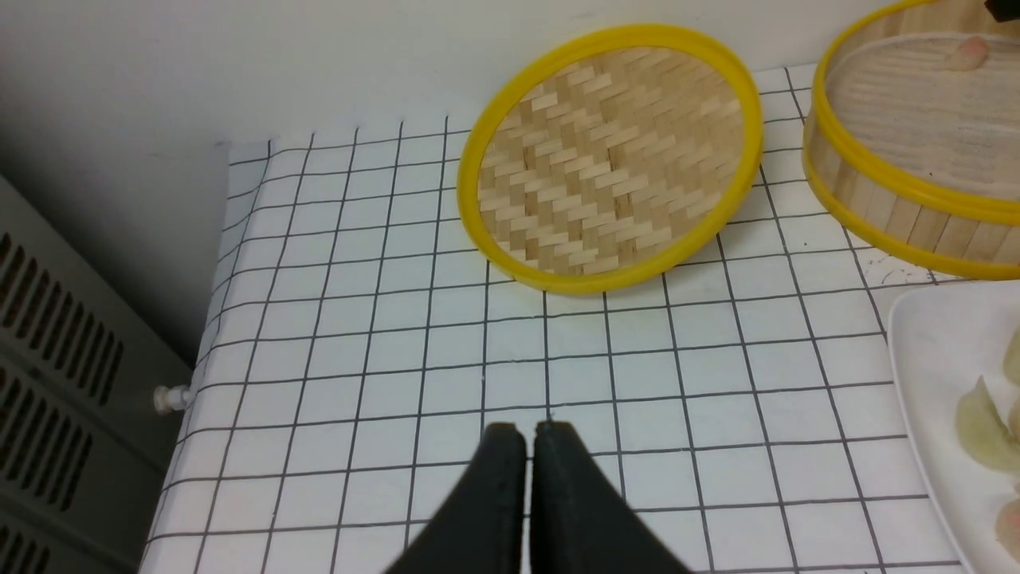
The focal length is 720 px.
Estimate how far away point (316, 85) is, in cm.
71.4
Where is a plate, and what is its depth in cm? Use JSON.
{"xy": [954, 321], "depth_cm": 49.4}
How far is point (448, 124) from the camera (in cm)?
74.0
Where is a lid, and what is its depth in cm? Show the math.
Position in the image: (610, 158)
Edges: (474, 242), (750, 75)
Apparent size = √((750 - 474)² + (242 - 75)²) = 323 px
True size ≈ 26.0 cm
Depth = focal length × true size / apparent size = 720 × 26.0 / 323 = 58.0 cm
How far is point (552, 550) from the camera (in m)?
0.090
